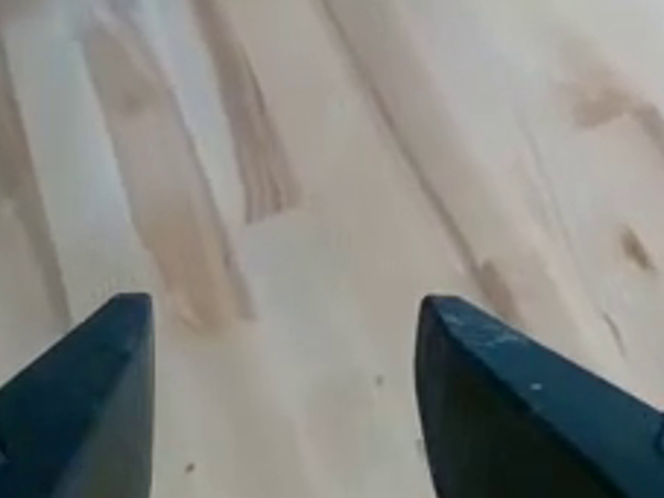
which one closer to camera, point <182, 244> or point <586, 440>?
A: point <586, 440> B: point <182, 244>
A: point <586, 440>
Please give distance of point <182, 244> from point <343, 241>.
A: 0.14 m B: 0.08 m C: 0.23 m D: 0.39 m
B: 0.08 m
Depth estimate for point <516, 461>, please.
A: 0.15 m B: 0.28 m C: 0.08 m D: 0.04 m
C: 0.08 m
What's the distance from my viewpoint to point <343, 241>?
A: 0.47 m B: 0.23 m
A: 0.47 m
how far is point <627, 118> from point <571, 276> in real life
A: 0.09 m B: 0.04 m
A: 0.09 m
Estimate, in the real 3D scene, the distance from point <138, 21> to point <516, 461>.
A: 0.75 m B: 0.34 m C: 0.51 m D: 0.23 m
C: 0.51 m
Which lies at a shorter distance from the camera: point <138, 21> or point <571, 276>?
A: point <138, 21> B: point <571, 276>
B: point <571, 276>
